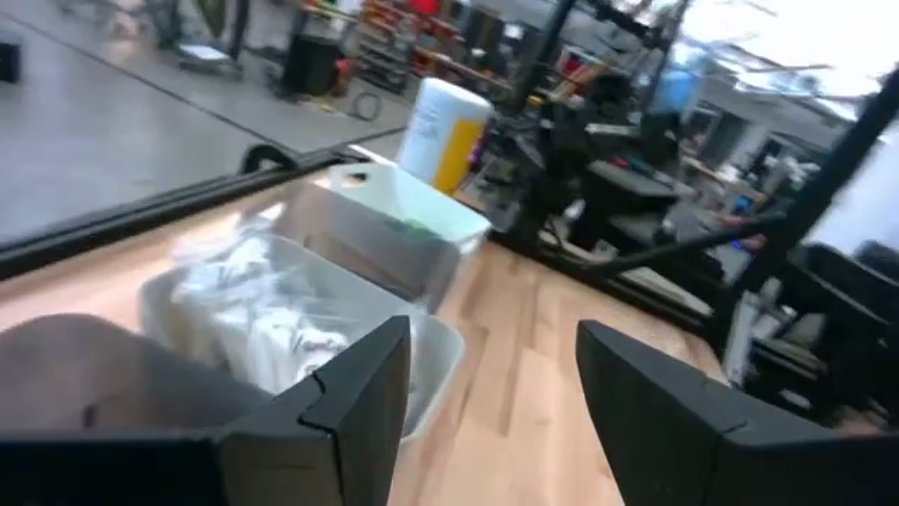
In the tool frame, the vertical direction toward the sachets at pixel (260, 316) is down.
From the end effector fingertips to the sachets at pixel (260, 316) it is 9 inches.
